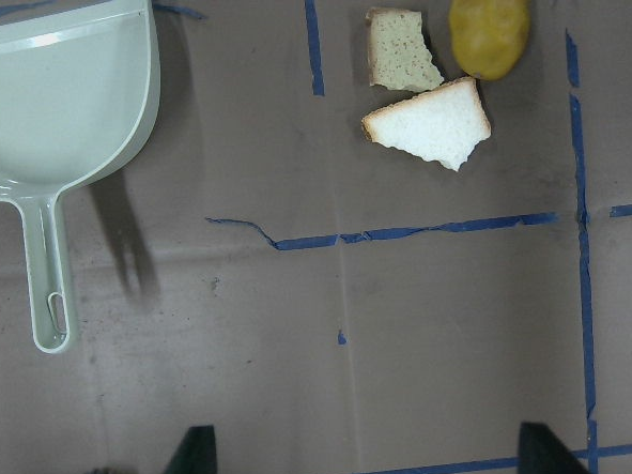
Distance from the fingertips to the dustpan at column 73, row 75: 44.1 cm.
